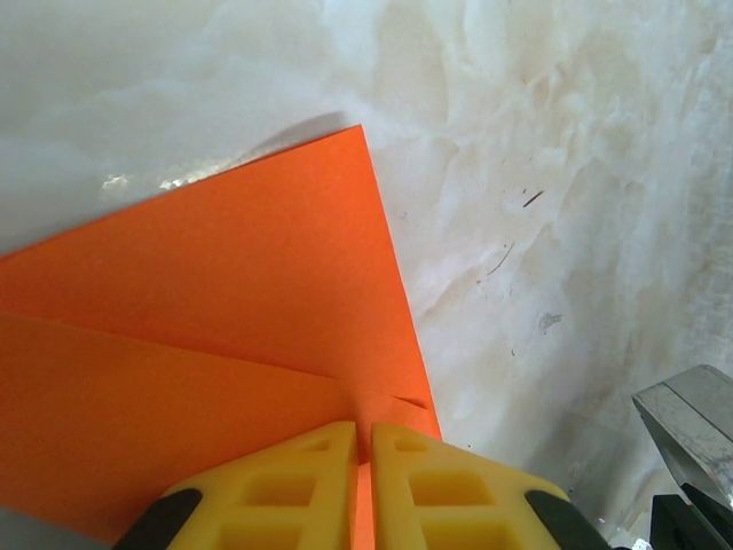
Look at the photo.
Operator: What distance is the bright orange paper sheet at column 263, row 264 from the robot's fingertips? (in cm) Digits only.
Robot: 4.5
